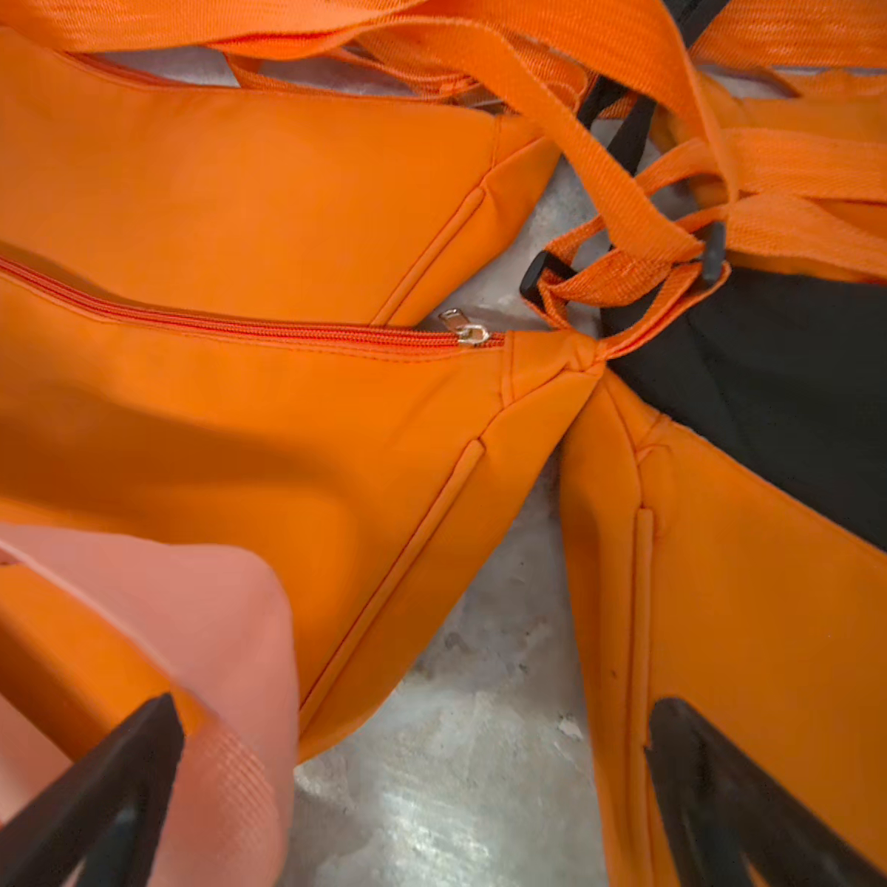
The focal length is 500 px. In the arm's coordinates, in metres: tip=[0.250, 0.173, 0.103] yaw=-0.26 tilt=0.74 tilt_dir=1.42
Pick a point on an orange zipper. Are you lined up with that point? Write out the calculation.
Orange zipper: pixel (303, 334)
Where the gripper would land if lowered vertically: (450, 663)
Gap right in the picture ≈ -0.052 m
Gap up in the picture ≈ 0.109 m
Picture right, in the arm's axes = (cos(yaw), sin(yaw)) = (cos(-0.26), sin(-0.26)) = (0.966, -0.257)
Picture up, in the arm's axes = (-sin(yaw), cos(yaw)) = (0.257, 0.966)
Move = gap right * picture right + gap up * picture up = -0.052 * (0.966, -0.257) + 0.109 * (0.257, 0.966) = (-0.022, 0.119) m
Target = tip + move = (0.250, 0.173) + (-0.022, 0.119) = (0.228, 0.292) m
Length of the move = sqrt((-0.022)^2 + 0.119^2) = 0.121 m
Lined up (within 0.02 m)? 0.121 >= 0.02, so no
